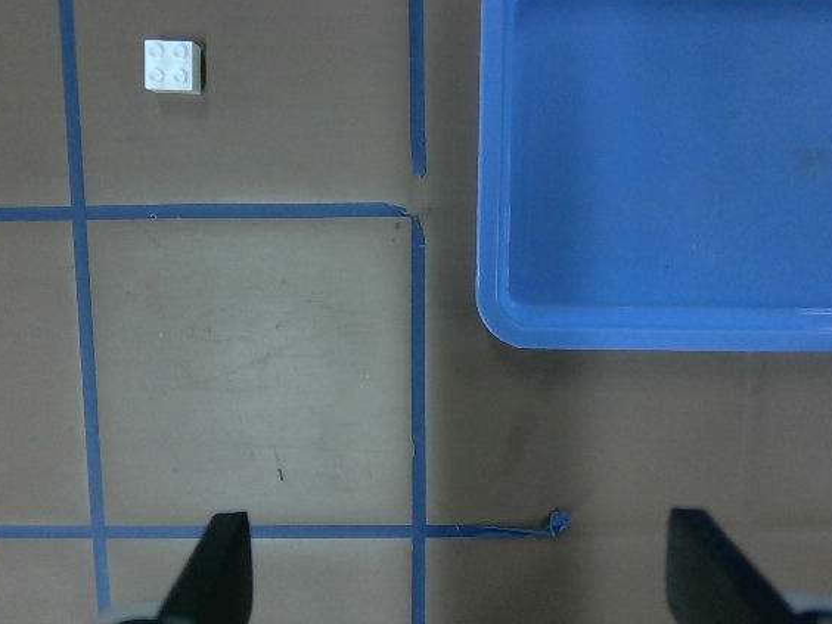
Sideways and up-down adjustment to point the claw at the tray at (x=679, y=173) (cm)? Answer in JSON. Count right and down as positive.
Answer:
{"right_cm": 17, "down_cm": -9}
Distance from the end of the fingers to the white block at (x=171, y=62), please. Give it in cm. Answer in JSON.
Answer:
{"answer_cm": 39}
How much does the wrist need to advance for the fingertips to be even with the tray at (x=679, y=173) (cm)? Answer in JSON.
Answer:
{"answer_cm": 33}
